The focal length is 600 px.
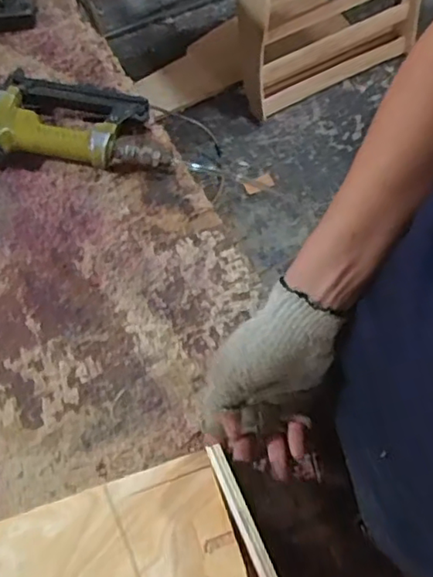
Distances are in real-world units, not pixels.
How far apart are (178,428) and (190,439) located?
0.049 ft

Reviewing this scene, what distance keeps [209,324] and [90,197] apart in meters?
0.203

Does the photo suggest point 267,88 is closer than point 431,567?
No

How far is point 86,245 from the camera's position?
0.643m

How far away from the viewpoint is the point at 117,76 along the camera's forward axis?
0.738 m

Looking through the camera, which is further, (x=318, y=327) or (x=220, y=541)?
(x=220, y=541)

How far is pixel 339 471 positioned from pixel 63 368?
274 mm

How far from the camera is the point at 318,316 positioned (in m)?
0.452

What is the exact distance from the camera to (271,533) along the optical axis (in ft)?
1.728

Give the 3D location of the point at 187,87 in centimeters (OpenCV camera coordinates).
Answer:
(-8.0, -54.9, 159.7)

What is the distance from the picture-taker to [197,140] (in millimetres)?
1539

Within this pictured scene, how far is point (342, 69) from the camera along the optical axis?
62.25 inches

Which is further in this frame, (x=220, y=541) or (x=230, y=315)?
(x=230, y=315)

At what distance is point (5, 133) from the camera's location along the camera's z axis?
663 mm

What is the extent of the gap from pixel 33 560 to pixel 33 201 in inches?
14.15

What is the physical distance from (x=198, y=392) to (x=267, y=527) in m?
0.129

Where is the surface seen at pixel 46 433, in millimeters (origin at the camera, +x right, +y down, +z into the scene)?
(-157, 132, 563)

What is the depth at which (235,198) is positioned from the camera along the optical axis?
1.494 m

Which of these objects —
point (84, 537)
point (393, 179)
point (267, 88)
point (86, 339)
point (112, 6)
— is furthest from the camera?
point (112, 6)

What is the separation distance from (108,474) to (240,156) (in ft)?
3.650

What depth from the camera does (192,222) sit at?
2.151ft

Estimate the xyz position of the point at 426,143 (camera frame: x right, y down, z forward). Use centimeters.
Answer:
(14.5, -10.1, 41.3)

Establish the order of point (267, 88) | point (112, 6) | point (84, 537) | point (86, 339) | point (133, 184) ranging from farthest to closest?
1. point (112, 6)
2. point (267, 88)
3. point (133, 184)
4. point (86, 339)
5. point (84, 537)
